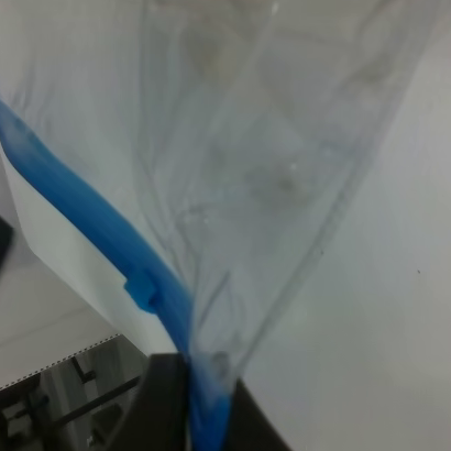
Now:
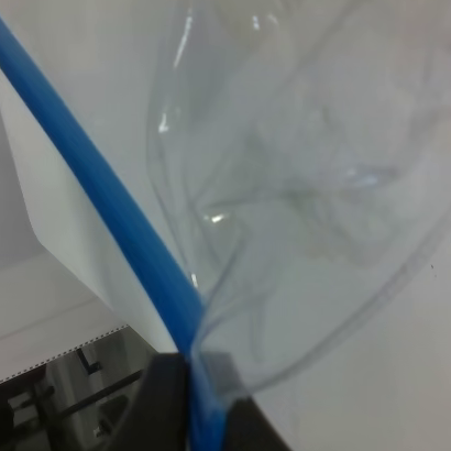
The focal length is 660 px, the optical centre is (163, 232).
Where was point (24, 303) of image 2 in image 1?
[18, 312]
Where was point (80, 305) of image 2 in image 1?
[74, 314]
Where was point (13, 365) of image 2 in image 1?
[7, 375]
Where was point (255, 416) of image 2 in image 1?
on the gripper
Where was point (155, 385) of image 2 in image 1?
on the gripper
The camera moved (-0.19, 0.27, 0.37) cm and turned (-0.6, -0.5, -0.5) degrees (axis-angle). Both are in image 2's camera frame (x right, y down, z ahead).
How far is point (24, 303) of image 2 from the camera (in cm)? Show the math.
Match in image 1: (18, 312)
Lens distortion: small
With the camera's turn undone = (18, 312) rotated by (0.6, 0.5, 0.5) degrees = (24, 304)
Parallax in y = 304 − 303 = 1 px, too small to triangulate
Depth by eye ≈ 123.2 cm
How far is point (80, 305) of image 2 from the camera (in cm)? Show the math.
Match in image 1: (74, 314)
Lens distortion: small
With the camera's turn undone = (74, 314) rotated by (0.6, 0.5, 0.5) degrees = (79, 306)
Parallax in x = 79 − 80 = -1 px, too small to triangulate
Depth by eye ≈ 130.5 cm
